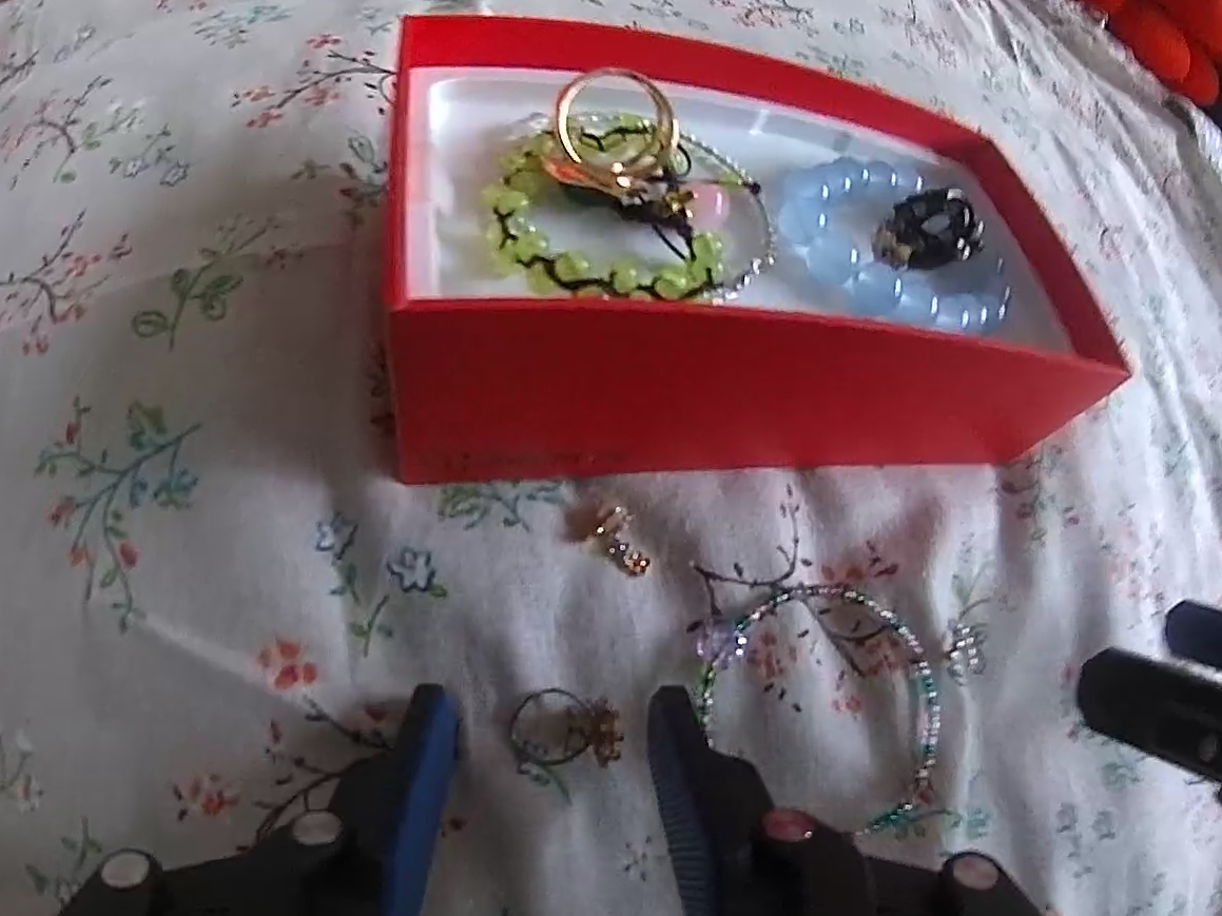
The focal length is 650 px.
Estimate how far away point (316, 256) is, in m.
0.140
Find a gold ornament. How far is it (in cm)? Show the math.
Location: (569, 731)
Edges: (560, 689), (568, 763)
Size in pixels = √((568 - 560)² + (763 - 689)²) = 74 px
True size ≈ 1.5 cm
Depth = focal length · true size / size in pixels = 650 · 1.5 / 74 = 13.2 cm
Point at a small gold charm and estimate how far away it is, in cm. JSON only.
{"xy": [611, 539], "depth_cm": 13.8}
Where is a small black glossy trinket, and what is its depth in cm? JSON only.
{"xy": [933, 228], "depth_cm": 13.3}
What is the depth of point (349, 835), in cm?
7.5
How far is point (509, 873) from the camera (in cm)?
11.1
